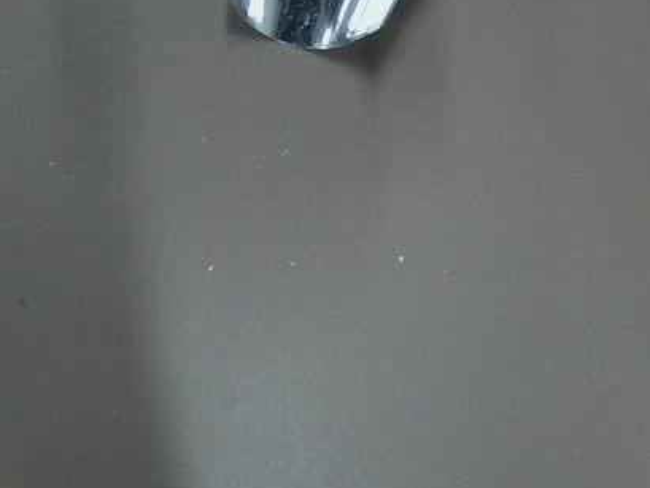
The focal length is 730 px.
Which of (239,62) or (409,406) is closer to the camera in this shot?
(239,62)

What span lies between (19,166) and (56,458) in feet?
0.429

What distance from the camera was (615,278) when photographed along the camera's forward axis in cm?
33.7

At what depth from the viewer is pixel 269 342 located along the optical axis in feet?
1.066

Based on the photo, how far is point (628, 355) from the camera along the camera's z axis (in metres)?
0.342

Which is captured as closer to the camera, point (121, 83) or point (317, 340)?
point (121, 83)

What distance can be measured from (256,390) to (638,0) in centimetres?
23.5

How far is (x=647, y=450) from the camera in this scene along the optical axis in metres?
0.348

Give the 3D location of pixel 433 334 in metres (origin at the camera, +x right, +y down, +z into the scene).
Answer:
(0.047, 0.040, 0.332)

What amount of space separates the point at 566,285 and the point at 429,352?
0.067 metres

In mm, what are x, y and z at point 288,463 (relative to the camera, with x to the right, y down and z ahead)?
(-17, 98, 332)

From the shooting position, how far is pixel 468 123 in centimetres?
32.2

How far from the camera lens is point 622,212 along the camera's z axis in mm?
334

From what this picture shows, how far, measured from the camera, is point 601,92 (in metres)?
0.326

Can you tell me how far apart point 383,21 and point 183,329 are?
0.155 metres

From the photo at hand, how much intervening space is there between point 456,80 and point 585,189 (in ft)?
0.243

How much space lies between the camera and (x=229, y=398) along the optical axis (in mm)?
326

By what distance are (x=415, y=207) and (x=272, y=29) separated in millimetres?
98

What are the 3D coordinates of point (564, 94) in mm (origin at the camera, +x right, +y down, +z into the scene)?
(102, -64, 325)

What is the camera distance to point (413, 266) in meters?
0.327
